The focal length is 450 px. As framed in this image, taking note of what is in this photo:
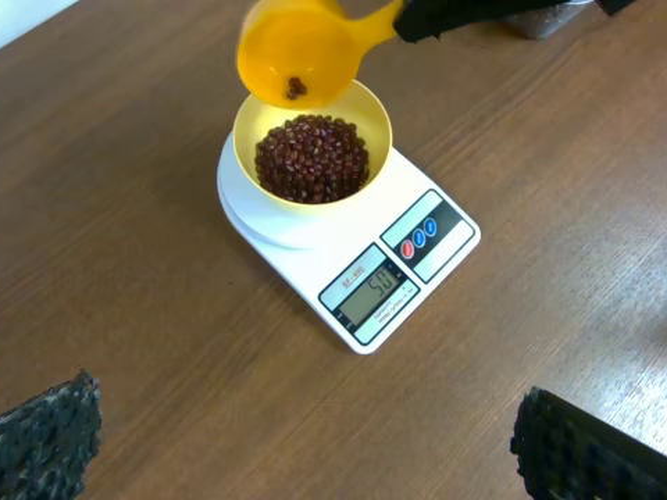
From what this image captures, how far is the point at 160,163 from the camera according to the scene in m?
0.422

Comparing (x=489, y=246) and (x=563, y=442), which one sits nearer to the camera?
(x=563, y=442)

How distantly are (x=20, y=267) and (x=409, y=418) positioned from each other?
0.355 meters

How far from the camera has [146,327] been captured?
1.213 feet

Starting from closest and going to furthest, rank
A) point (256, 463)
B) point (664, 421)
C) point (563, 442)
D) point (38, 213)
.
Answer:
point (563, 442) → point (256, 463) → point (664, 421) → point (38, 213)

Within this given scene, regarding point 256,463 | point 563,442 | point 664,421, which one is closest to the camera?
point 563,442

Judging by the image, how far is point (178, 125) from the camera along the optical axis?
1.432 ft

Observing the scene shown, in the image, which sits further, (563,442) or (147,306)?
(147,306)

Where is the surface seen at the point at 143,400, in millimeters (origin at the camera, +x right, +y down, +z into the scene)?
(-151, 120, 350)

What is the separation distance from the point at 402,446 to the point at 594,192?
29.4cm

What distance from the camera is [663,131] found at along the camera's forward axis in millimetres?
460

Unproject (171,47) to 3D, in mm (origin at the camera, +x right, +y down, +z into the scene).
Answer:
(-172, -214, 468)

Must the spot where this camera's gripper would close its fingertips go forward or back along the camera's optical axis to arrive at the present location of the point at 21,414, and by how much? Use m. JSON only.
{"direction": "back", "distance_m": 0.023}

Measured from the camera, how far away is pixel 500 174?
1.424 ft

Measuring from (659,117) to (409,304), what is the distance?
0.335m

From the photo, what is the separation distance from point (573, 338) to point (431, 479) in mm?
167

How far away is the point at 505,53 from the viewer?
48.4 cm

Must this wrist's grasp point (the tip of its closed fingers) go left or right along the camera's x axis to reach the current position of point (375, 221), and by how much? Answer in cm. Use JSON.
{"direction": "right", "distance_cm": 4.0}

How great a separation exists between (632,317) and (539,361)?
0.311 feet

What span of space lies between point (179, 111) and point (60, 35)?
0.170 metres

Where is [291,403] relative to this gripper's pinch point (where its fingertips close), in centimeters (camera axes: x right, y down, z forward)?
(-2.9, 8.8, 26.0)

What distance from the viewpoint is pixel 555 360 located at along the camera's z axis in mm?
378

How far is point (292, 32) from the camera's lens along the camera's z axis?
228 millimetres

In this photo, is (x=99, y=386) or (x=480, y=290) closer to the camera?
(x=99, y=386)

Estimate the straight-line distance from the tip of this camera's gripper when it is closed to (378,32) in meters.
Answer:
0.197

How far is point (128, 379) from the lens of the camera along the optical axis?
13.97 inches

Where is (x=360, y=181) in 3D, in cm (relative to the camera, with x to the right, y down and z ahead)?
(2.1, -5.6, 36.7)
